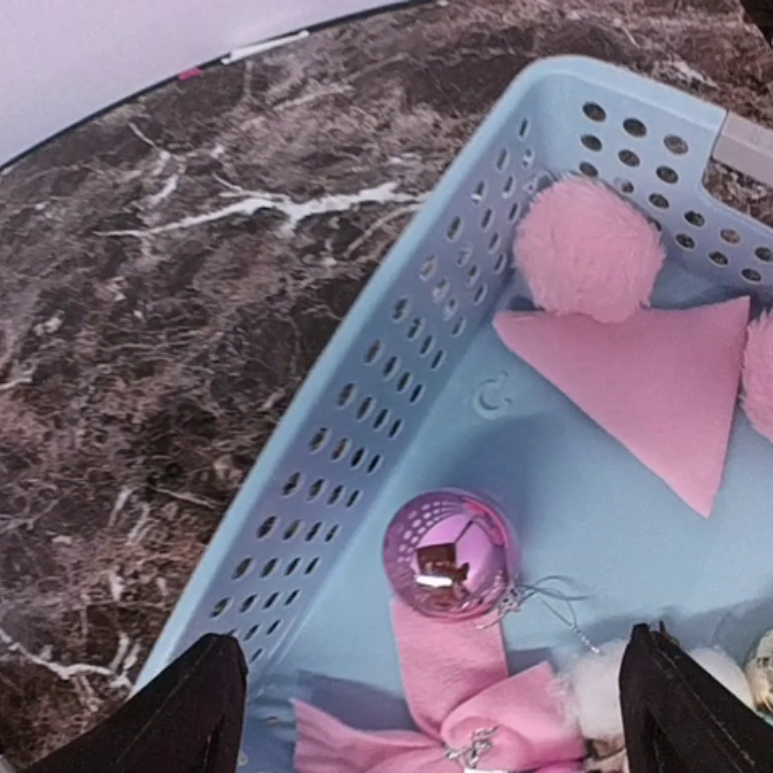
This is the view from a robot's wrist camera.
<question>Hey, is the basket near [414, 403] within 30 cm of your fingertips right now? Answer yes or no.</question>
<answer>yes</answer>
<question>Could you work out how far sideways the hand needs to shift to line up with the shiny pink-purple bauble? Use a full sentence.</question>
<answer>The left-right offset of the shiny pink-purple bauble with respect to the end effector is 0.6 cm right.</answer>
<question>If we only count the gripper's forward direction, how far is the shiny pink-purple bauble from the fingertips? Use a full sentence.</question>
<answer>The fingertips would come level with the shiny pink-purple bauble after a forward move of 7.0 cm.</answer>
